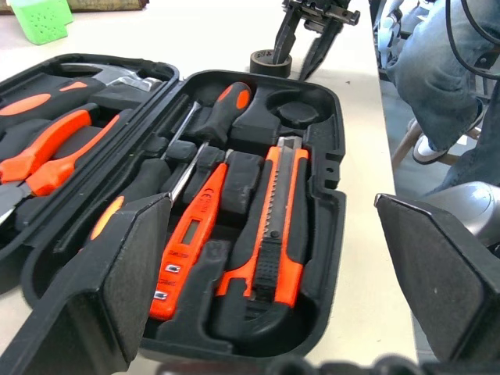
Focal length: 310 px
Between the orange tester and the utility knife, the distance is 1.8 inches.
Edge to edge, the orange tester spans 0.7 inches.
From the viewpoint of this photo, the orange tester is 6.4 inches away.
